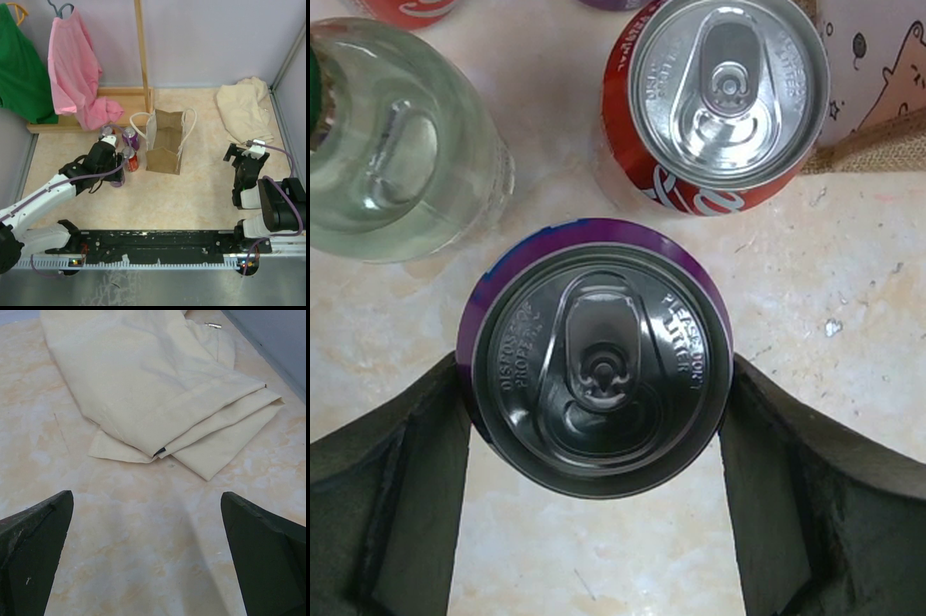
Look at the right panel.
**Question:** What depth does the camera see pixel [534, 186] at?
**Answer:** 10.0 inches

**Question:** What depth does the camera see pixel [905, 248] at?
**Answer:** 10.8 inches

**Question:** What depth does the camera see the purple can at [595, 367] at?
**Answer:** 4.7 inches

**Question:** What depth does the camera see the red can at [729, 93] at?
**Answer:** 5.7 inches

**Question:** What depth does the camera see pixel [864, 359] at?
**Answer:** 11.0 inches

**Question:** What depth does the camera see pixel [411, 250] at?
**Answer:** 5.8 inches

